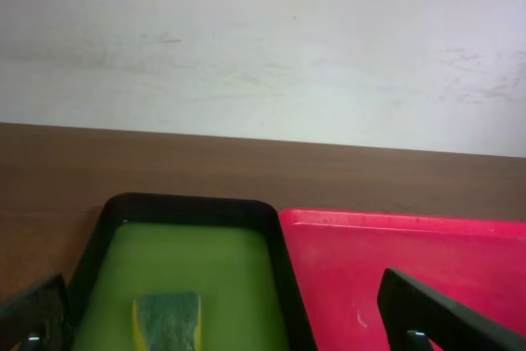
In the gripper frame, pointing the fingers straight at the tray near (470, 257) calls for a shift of 30.3 centimetres to the right and 18.8 centimetres down.
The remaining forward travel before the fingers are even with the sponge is 10.5 centimetres.
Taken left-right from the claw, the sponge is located 4.7 centimetres to the left.
